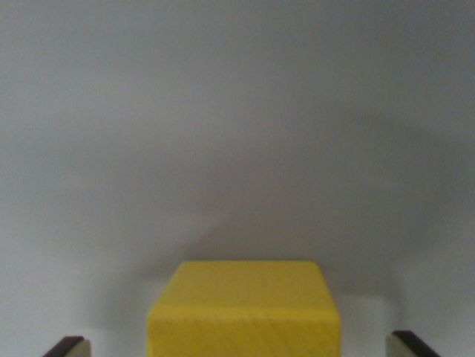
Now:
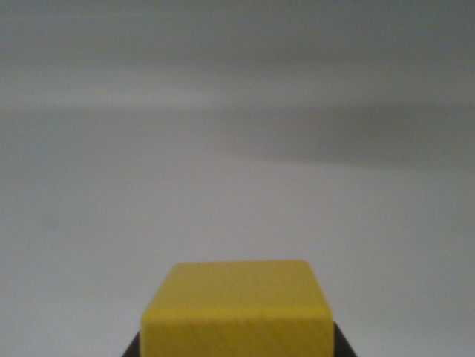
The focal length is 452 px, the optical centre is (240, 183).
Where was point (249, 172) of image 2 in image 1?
[233, 107]
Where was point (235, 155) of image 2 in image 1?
[208, 74]
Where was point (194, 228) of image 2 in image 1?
[133, 214]
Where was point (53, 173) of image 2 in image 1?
out of view
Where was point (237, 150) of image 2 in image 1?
[211, 65]
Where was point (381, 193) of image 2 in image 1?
out of view
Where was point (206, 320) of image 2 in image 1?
moved
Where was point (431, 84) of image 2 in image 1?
out of view
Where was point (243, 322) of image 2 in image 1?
moved
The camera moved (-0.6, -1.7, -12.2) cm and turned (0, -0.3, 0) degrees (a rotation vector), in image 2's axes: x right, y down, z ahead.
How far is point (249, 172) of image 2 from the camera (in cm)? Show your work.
Match in image 1: (233, 107)
Lens distortion: small
Corrected for the turn = (233, 107) rotated by (0, 0.3, 0) degrees = (235, 107)
Shift in y = 107 - 172 = -65 px
Pixels from centre = 107 - 183 = -76 px
Depth = (focal length · move down - pixels from centre · move ahead) / shift = (452 · (-1.7) - (-76) · (-12.2)) / (-65) = (-768.4 - 927.2) / (-65) = -1695.6 / (-65) = 26.1 cm
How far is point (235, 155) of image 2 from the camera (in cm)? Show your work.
Match in image 1: (208, 74)
Lens distortion: small
Corrected for the turn = (208, 74) rotated by (0, 0.3, 0) degrees = (210, 74)
Shift in y = 74 - 155 = -81 px
Pixels from centre = 74 - 183 = -109 px
Depth = (focal length · move down - pixels from centre · move ahead) / shift = (452 · (-1.7) - (-109) · (-12.2)) / (-81) = (-768.4 - 1329.8) / (-81) = -2098.2 / (-81) = 25.9 cm
